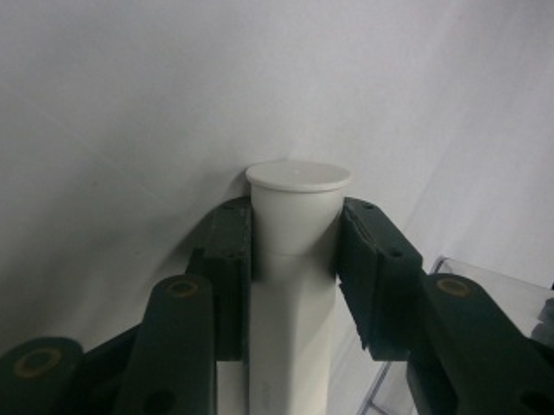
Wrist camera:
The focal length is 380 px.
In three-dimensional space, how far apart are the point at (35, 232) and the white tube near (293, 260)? 54 millimetres
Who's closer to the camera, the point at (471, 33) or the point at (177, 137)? The point at (177, 137)
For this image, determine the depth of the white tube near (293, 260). 87 millimetres
